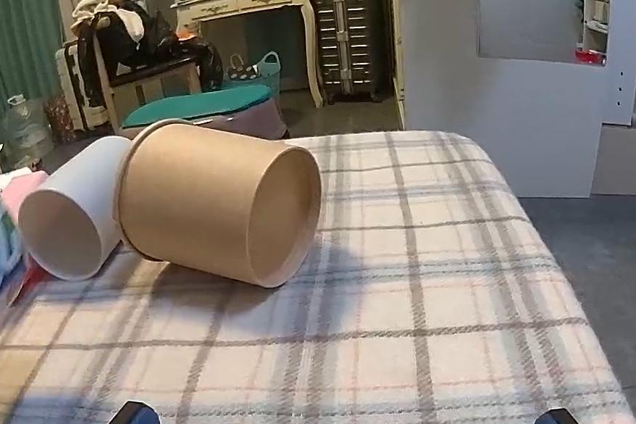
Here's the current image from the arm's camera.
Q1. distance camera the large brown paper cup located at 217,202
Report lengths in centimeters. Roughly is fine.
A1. 20

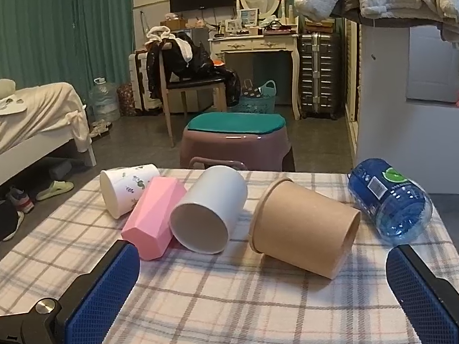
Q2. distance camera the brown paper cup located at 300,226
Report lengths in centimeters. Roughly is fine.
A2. 26

